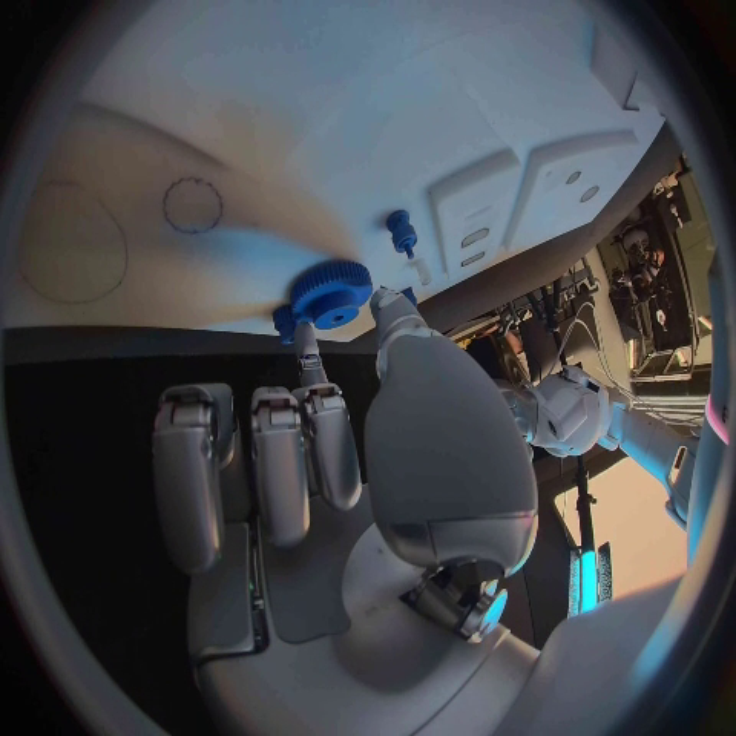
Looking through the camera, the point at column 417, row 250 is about 6 in away.
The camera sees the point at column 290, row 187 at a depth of 3 in.
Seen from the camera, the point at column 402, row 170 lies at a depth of 3 in.
